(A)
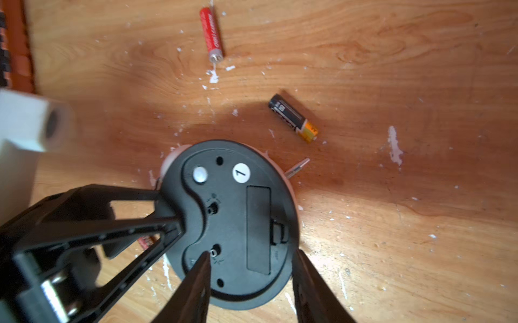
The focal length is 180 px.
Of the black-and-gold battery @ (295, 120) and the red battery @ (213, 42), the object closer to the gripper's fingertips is the black-and-gold battery.
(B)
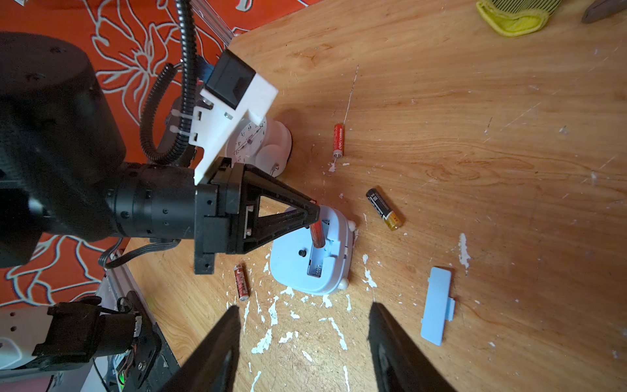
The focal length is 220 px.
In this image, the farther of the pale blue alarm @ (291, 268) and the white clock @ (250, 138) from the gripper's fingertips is the white clock.
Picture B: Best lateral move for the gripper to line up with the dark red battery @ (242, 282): left.
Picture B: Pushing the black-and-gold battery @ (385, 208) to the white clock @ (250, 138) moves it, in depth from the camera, farther
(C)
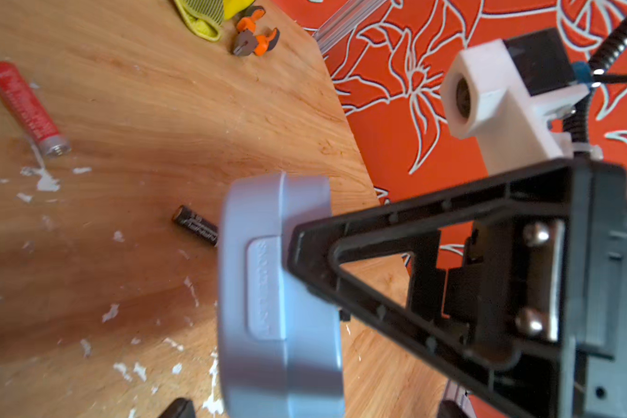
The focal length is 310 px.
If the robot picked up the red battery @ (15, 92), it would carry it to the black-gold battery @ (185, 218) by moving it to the right in the frame.
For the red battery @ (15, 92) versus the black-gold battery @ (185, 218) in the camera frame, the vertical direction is up.
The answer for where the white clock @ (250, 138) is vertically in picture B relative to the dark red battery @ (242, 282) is up.
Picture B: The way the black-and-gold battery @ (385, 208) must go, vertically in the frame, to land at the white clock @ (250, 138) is up.
